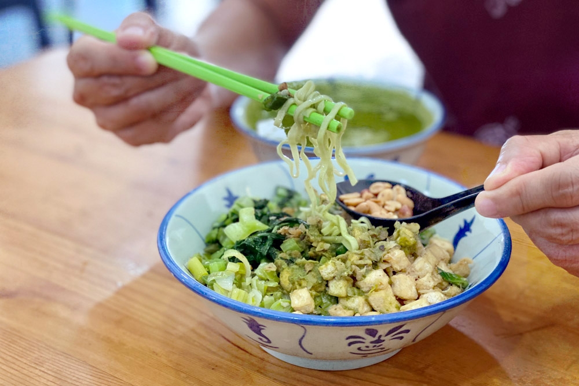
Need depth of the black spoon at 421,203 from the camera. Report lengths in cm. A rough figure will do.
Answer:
Roughly 49 cm.
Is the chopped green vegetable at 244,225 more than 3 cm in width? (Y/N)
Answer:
N.
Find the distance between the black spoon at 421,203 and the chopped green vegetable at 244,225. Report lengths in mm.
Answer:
Roughly 114 mm.
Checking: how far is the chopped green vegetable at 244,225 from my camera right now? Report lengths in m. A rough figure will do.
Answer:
Roughly 0.49 m.
